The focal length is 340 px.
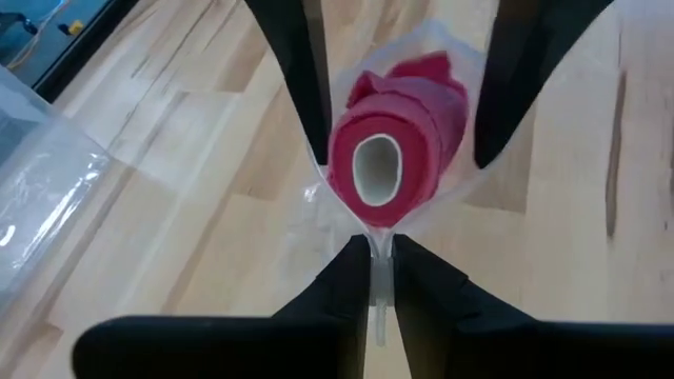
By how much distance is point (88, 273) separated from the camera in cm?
28.7

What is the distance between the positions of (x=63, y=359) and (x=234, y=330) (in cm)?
31.5

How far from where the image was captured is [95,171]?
0.341 m

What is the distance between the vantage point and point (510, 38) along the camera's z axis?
0.339ft

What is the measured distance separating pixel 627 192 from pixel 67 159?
450mm

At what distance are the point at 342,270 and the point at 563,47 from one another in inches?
3.37

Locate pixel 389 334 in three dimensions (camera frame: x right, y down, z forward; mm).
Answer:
(30, 87, 210)

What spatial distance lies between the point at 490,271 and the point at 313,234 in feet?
0.404

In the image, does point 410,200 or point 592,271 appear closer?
point 410,200

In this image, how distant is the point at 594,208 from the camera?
0.704 feet

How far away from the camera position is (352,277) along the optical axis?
2.87 inches

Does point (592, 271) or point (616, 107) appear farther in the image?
point (616, 107)

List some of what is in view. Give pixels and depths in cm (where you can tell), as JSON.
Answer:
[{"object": "crumpled clear plastic wrapper", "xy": [462, 180]}, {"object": "bandage", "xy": [395, 133], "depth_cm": 10.2}]

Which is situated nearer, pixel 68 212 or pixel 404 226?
pixel 404 226

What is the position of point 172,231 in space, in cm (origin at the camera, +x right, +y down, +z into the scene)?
(-14.2, 3.2, 28.7)

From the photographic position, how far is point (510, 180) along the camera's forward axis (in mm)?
237

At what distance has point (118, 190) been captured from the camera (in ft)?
1.074

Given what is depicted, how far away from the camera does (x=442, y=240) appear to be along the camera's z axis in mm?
229
